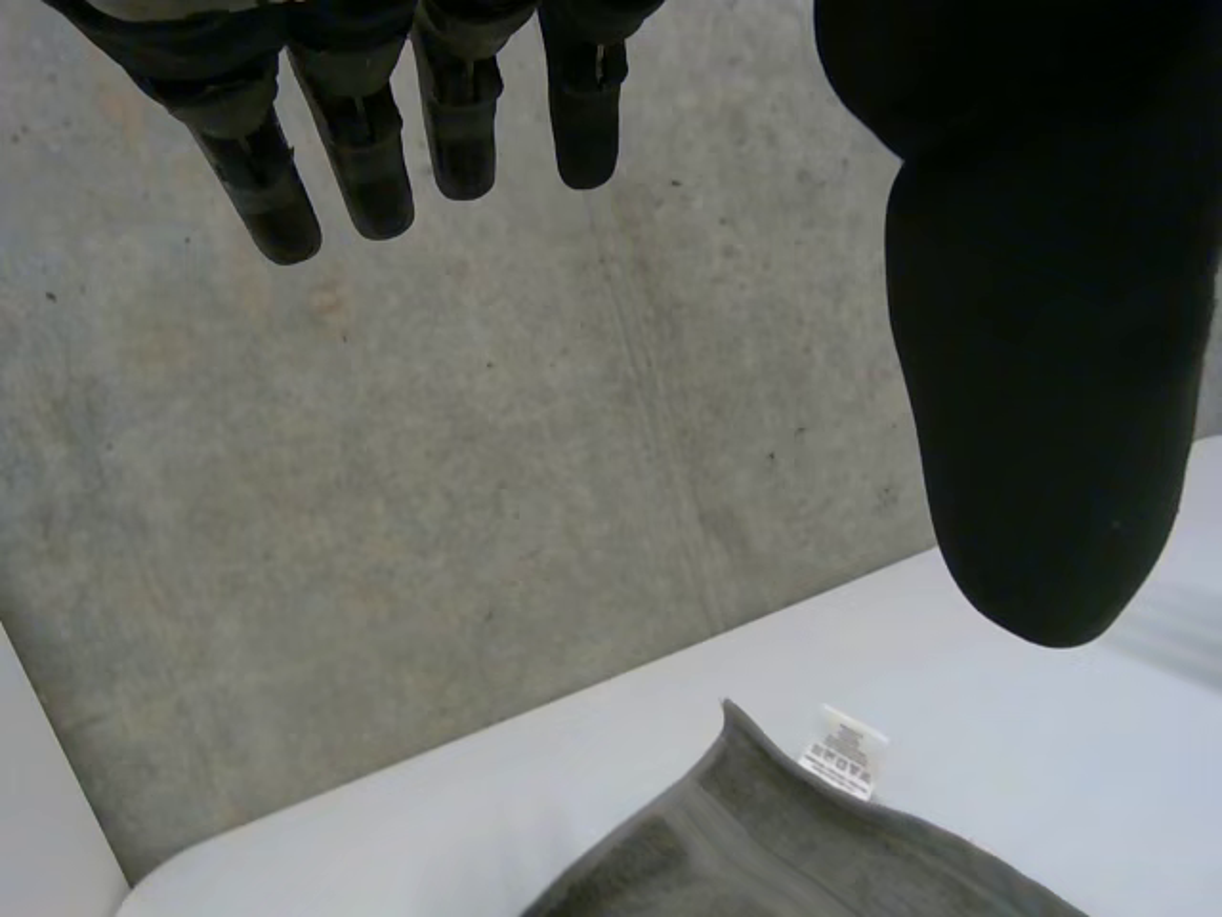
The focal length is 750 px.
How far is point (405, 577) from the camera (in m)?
0.671
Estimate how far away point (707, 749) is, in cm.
56.9
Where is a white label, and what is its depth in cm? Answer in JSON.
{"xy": [846, 753], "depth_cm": 51.8}
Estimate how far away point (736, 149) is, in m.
0.697
